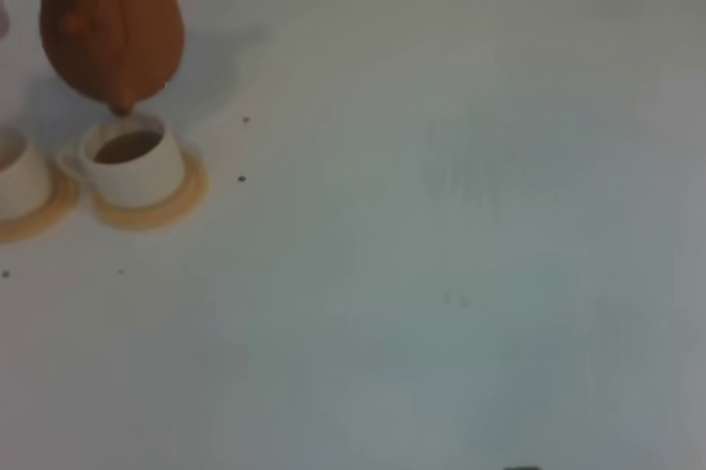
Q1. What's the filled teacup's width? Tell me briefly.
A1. Something like 2.2 in.

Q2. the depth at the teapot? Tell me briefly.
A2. Depth: 16.2 in.

